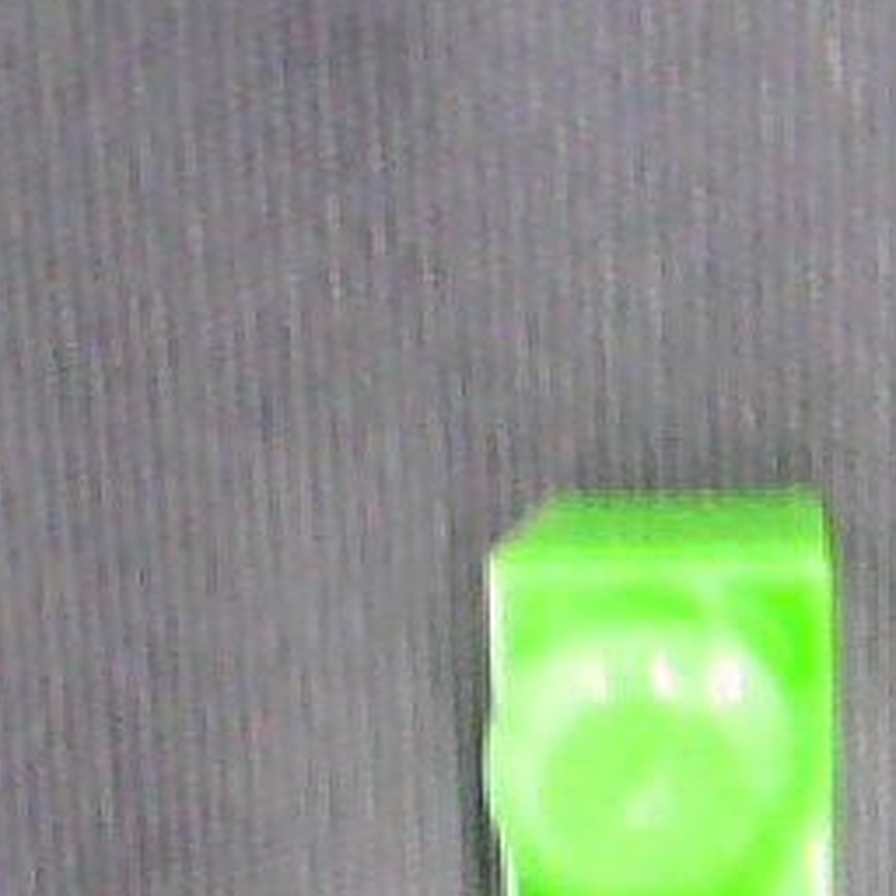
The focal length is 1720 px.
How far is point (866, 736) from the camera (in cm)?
18.8
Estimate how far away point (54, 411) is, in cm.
18.6
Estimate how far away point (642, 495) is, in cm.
18.5
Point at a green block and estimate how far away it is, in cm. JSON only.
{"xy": [656, 761], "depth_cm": 14.2}
